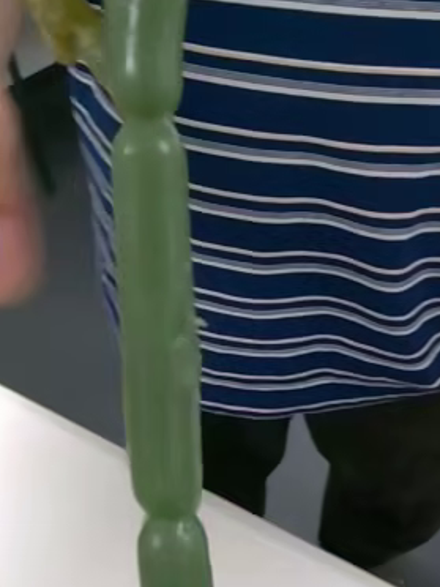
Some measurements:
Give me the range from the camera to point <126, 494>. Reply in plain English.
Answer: The estimated depth of point <126, 494> from the camera is 49.2 centimeters.
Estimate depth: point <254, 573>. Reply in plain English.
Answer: In this image, the depth of point <254, 573> is roughly 43.7 centimeters.
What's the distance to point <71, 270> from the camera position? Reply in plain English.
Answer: Point <71, 270> lies at roughly 184.3 centimeters from the camera.
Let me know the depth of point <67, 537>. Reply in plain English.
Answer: The depth of point <67, 537> is 46.8 centimeters.
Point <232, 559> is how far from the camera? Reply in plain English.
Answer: Seen from the camera, point <232, 559> lies at a depth of 44.6 centimeters.
